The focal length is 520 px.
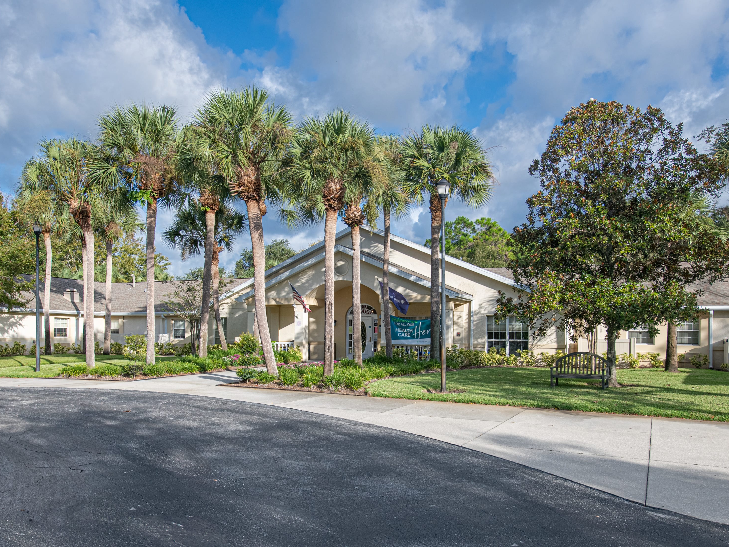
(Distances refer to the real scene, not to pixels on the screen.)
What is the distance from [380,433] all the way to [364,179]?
835 cm

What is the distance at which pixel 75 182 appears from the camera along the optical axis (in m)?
18.2

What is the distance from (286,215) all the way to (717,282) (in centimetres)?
1915

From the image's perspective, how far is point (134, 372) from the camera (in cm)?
1794

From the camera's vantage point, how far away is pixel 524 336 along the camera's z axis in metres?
22.7

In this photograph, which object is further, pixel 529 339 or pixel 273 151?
pixel 529 339

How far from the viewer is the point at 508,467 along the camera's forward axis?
693 cm

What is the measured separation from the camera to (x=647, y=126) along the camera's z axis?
539 inches

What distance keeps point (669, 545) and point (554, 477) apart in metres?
2.02

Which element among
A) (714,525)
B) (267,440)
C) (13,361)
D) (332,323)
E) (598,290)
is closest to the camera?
(714,525)

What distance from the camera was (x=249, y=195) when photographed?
49.2 ft

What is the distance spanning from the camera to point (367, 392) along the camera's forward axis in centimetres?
1360

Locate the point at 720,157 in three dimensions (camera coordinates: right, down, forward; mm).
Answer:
(9077, -2959, 13487)

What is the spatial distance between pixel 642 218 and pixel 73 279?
38.6 m

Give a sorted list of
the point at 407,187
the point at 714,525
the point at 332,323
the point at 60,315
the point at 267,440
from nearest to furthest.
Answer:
1. the point at 714,525
2. the point at 267,440
3. the point at 332,323
4. the point at 407,187
5. the point at 60,315

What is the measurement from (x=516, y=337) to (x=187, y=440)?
17.2 m

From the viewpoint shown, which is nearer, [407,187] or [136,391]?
[136,391]

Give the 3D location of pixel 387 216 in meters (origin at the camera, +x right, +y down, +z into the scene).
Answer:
(0.95, -2.34, 21.33)

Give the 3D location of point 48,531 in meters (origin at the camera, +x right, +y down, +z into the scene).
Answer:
(-2.81, 2.30, 4.63)

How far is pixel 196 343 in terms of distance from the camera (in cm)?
2883

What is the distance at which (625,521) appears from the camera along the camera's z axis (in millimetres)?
5088

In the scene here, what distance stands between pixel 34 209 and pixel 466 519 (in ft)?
59.9
